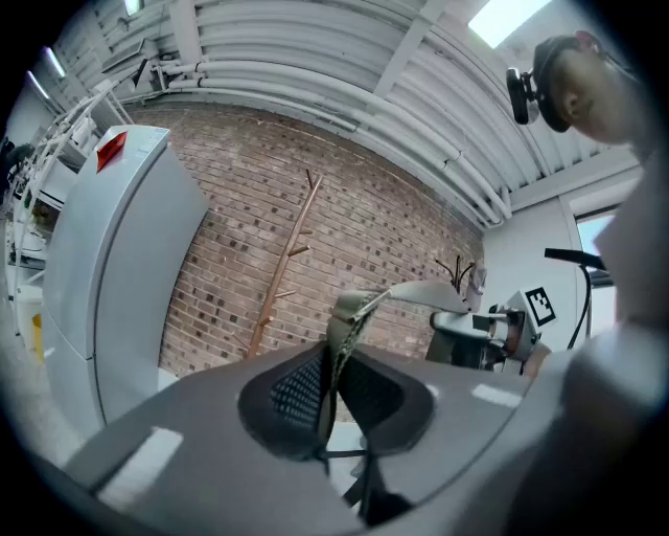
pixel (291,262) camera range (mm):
923
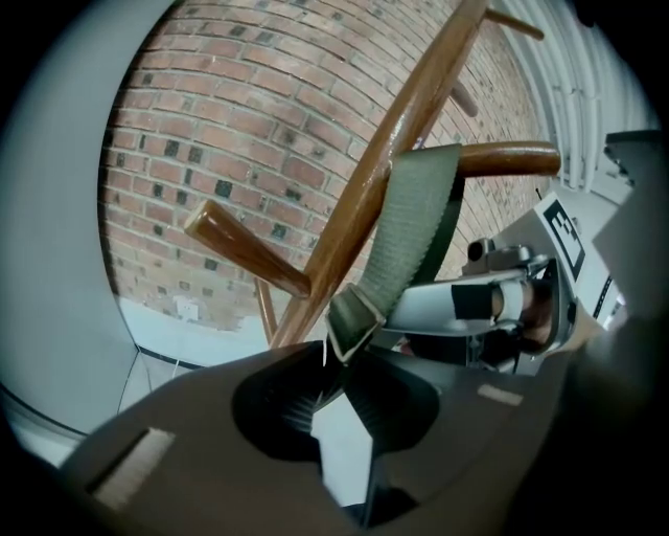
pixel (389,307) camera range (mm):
86
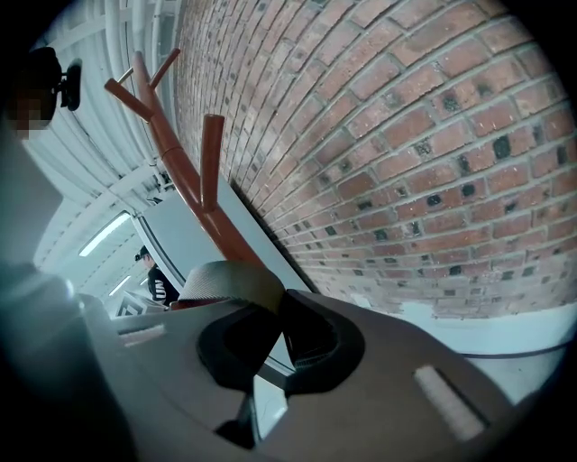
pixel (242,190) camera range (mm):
818
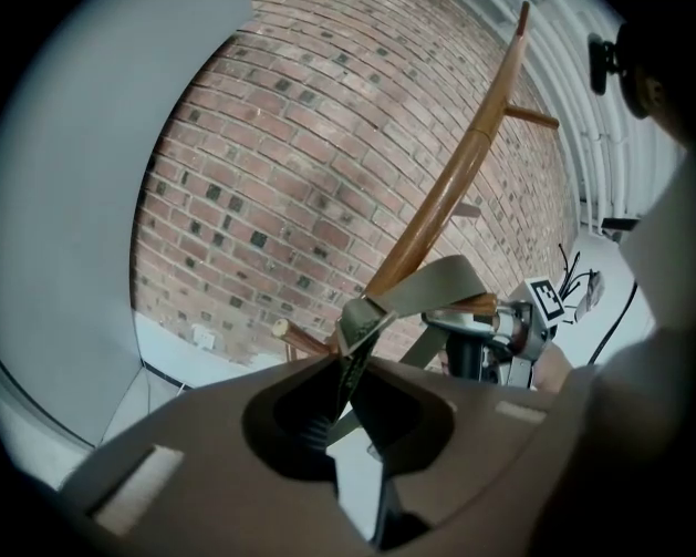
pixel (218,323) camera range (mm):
508
